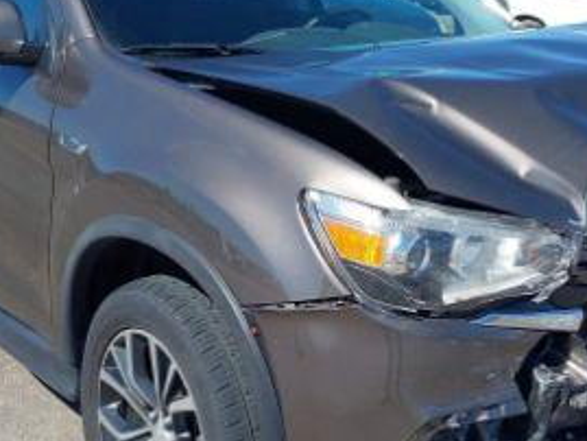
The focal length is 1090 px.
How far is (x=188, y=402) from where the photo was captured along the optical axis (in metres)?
2.62

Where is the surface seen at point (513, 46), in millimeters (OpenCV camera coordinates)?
(602, -473, 2930)

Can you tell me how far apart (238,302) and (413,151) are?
1.65ft

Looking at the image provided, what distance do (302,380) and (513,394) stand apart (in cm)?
44

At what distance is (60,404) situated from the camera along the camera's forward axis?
3889 millimetres

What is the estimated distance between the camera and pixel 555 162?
2349 mm

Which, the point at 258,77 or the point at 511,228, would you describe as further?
the point at 258,77

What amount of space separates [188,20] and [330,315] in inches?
52.2

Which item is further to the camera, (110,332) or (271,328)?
(110,332)

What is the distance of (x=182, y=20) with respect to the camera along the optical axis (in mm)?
3239

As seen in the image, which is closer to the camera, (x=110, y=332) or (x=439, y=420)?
(x=439, y=420)

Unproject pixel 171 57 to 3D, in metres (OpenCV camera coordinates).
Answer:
(-0.34, -0.45, 3.02)

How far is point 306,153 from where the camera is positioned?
2.36m

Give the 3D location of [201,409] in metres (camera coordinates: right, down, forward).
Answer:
(-0.20, 0.42, 2.51)

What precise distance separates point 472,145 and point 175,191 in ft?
2.30

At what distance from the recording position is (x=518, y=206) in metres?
2.29

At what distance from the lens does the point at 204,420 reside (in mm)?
2505

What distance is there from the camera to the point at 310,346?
2293mm

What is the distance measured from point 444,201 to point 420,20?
4.95 feet

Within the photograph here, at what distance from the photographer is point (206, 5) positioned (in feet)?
11.0

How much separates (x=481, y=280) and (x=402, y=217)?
208 millimetres
